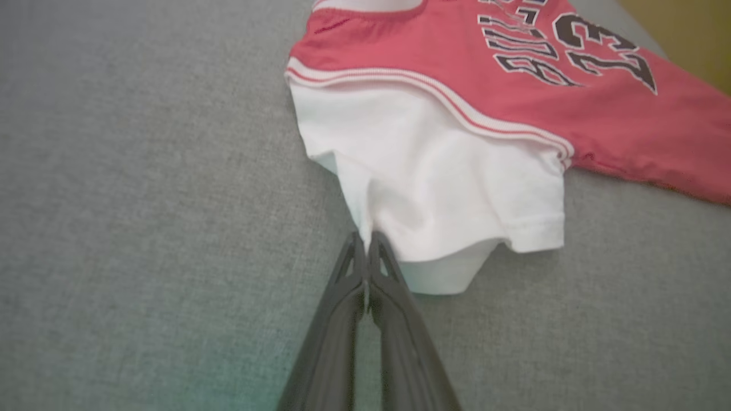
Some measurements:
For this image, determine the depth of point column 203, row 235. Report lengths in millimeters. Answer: 105 mm
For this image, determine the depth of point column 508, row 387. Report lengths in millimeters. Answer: 104 mm
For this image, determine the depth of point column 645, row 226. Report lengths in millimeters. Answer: 151 mm
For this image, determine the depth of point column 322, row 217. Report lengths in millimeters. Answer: 117 mm
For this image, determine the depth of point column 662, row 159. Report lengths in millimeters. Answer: 166 mm
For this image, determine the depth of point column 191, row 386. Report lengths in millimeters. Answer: 86 mm
